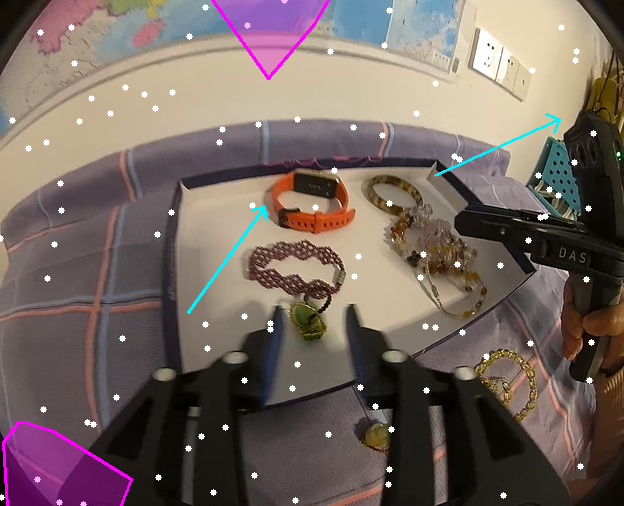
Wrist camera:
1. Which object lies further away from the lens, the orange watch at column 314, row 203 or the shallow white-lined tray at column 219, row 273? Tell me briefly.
Farther: the orange watch
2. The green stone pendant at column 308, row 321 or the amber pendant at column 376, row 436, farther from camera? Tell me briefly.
The farther one is the green stone pendant.
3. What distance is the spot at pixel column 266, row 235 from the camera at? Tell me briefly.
Around 18.6 cm.
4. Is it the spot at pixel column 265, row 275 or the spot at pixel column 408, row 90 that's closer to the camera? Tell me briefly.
I'd say the spot at pixel column 265, row 275.
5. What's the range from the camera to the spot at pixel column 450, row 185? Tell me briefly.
That's 25.4 cm.
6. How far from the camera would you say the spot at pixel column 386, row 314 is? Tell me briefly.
About 15.4 cm from the camera.
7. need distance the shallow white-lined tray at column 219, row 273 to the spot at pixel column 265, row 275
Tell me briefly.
About 3.4 cm apart.
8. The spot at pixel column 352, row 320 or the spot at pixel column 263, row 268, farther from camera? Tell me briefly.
Looks like the spot at pixel column 263, row 268.
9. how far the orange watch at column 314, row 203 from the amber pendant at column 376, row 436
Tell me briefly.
It comes to 19.1 cm.
